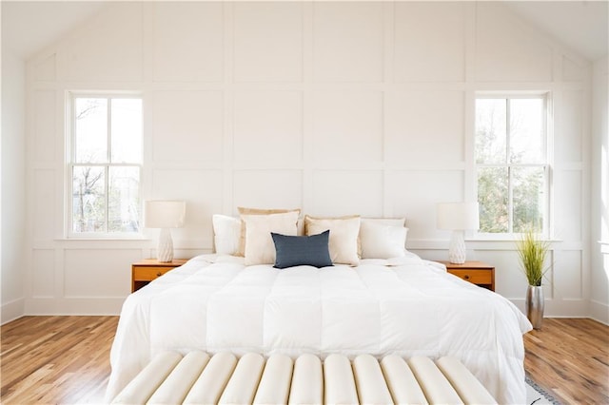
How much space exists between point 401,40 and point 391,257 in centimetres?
229

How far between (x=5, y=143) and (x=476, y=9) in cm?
494

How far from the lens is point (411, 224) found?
4234 mm

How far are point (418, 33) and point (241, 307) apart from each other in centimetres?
351

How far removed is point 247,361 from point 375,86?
10.7ft

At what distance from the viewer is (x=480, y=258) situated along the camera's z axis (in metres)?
4.25

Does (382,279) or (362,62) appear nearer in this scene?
(382,279)

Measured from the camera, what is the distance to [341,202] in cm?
425

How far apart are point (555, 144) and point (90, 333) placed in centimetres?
491

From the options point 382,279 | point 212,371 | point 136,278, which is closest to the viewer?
point 212,371

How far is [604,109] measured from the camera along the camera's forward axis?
4043 millimetres

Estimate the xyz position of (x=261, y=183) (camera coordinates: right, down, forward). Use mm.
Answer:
(-454, -195, 4258)

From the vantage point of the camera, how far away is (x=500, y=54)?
4.26 m

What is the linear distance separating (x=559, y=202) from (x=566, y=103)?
1.05 meters

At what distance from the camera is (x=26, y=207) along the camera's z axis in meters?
4.25

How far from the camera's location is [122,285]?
4.28m

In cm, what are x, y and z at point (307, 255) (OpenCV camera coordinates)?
(3, 41, 317)

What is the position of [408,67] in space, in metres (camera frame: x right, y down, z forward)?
(1.09, -1.41, 4.27)

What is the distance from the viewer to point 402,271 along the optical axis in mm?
2959

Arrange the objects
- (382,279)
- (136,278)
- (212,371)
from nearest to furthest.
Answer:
(212,371), (382,279), (136,278)

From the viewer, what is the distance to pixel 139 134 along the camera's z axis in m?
4.43

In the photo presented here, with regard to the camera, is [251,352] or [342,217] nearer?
[251,352]

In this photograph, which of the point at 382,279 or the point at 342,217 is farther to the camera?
the point at 342,217
